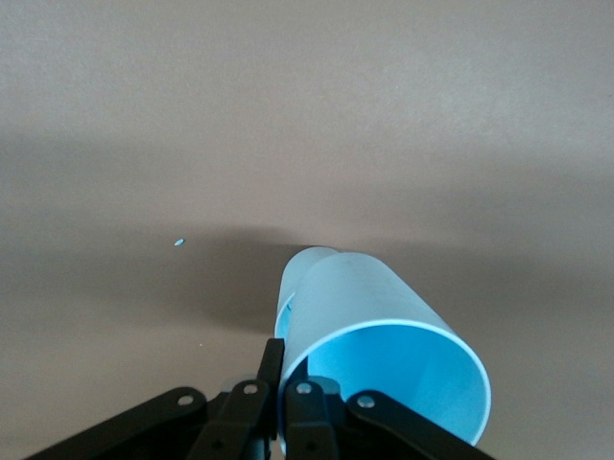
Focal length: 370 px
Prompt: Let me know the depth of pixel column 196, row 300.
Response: 11.5 in.

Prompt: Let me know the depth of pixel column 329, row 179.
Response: 11.0 in.

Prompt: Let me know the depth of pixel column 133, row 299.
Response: 11.2 in.

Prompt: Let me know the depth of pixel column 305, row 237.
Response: 11.4 in.

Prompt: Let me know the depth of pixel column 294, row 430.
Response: 3.6 in.

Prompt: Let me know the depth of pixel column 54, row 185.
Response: 10.0 in.

